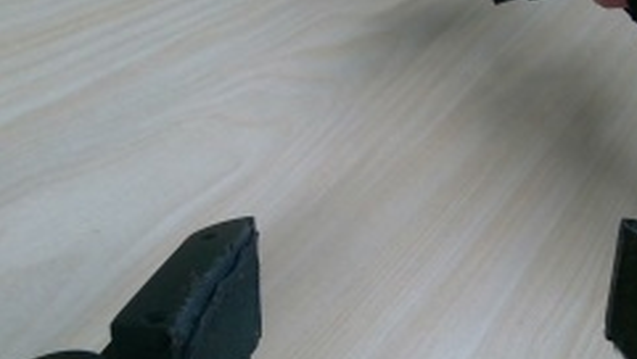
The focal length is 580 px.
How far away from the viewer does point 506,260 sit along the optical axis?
26.3 cm

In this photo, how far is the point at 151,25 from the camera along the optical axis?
10.21 inches

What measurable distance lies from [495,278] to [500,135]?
8.6 centimetres

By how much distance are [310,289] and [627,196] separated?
0.210m

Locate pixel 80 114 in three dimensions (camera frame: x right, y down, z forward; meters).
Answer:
(-0.087, -0.024, 0.227)

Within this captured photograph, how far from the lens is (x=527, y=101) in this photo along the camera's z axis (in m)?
0.327

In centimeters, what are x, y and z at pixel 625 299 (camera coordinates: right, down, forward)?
(5.1, 2.0, 8.9)

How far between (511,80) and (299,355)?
210 millimetres

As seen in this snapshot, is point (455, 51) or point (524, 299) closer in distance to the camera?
point (524, 299)

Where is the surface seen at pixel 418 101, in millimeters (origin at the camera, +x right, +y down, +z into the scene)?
(52, -40, 295)

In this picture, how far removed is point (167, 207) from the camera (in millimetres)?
220

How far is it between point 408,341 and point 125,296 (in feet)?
0.350

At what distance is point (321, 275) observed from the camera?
22.7 centimetres

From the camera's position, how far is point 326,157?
25.7 centimetres

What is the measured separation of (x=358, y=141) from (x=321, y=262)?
0.066 metres

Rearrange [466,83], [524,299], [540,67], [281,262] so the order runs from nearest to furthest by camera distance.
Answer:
[281,262], [524,299], [466,83], [540,67]

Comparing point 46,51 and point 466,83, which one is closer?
point 46,51

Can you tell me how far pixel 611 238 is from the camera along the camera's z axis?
0.295 metres

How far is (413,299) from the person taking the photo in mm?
235

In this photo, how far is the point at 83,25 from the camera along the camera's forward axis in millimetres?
248

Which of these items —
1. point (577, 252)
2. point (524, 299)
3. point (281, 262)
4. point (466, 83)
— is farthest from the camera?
point (466, 83)

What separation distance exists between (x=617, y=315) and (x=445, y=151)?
0.197 meters
